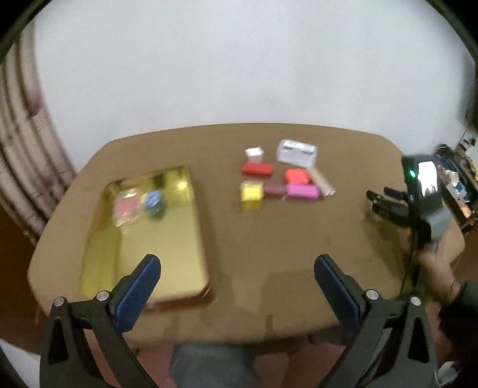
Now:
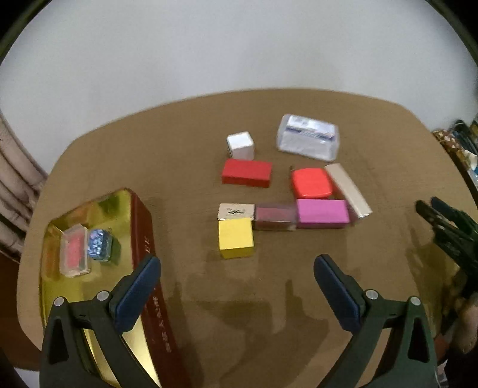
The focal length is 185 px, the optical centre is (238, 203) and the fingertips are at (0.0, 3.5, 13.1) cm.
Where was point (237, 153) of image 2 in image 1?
[252, 157]
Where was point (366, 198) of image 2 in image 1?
[332, 185]
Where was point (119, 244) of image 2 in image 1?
[167, 204]
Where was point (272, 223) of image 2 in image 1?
[272, 193]
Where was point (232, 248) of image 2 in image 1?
[249, 200]
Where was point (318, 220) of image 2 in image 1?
[299, 194]
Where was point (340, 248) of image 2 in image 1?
[312, 209]
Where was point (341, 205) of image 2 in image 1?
[314, 188]
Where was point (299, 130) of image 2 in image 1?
[291, 148]
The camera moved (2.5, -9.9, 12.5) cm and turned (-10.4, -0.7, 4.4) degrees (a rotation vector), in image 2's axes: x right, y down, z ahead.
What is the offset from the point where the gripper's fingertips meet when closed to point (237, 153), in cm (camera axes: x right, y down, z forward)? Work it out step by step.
Same point in image 1: (252, 157)
Lens distortion: small
With the camera's turn undone = (252, 157) rotated by (10.4, 0.7, -4.4) degrees = (250, 118)
Disparity in y = 118 - 153 = -35 px
Pixels from centre = 118 - 203 = -85 px
Depth = (focal length * move down - pixels from centre * move ahead) / disparity = (185 * (-9.9) - (-85) * 12.5) / (-35) = (-1831.5 - (-1062.5)) / (-35) = -769 / (-35) = 22.0 cm
Right of the camera ~ -0.2 cm
Down from the camera ~ -6.1 cm
From the fingertips = (right, down, depth) - fingertips = (-0.2, -6.1, 22.0) - (0.0, 3.5, 13.1) = (-0.2, -9.6, 8.9) cm
Between the fingers? no
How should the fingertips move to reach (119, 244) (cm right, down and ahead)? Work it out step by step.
Same point in image 1: (167, 204)
Lens distortion: too large to triangulate
Estimated depth ~ 18.7 cm
Right of the camera ~ -14.6 cm
Down from the camera ~ 5.1 cm
From the fingertips = (right, down, depth) - fingertips = (-14.6, 5.1, 18.7) - (0.0, 3.5, 13.1) = (-14.6, 1.6, 5.6) cm
Between the fingers? no
